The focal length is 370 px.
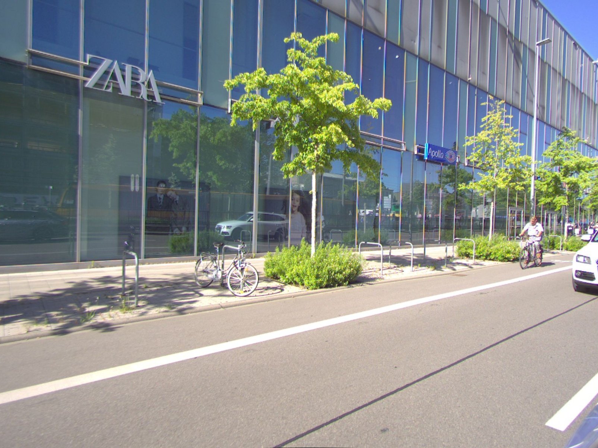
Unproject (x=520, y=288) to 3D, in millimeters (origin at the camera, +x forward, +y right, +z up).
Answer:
(8409, 5121, -1433)

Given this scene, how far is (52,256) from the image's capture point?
357 inches

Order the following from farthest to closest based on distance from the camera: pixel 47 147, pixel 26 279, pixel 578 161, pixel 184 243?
pixel 578 161 > pixel 184 243 > pixel 47 147 > pixel 26 279

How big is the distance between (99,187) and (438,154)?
598 inches

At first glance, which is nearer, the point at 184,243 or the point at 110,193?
the point at 110,193

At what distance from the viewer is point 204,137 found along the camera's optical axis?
528 inches

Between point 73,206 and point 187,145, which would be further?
point 187,145

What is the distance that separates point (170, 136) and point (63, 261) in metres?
5.33

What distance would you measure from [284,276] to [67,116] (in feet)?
21.2

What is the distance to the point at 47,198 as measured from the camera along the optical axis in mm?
8907

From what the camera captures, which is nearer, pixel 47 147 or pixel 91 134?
pixel 47 147

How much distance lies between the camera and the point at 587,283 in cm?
796

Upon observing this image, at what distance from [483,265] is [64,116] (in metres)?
13.2

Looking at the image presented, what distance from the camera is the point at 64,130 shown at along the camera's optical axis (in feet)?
29.9

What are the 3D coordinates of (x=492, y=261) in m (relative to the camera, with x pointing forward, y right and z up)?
(13.74, 7.29, -1.37)

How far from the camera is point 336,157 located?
961cm

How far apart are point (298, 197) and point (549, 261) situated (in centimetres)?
1033

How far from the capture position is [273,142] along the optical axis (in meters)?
10.2

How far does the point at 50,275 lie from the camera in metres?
8.34

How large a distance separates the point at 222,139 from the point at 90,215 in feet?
18.2

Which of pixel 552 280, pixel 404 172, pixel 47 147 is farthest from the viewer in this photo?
pixel 404 172

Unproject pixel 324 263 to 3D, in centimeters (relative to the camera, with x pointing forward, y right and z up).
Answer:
(844, 60, -87)

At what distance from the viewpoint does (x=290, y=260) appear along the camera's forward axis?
8.97 metres
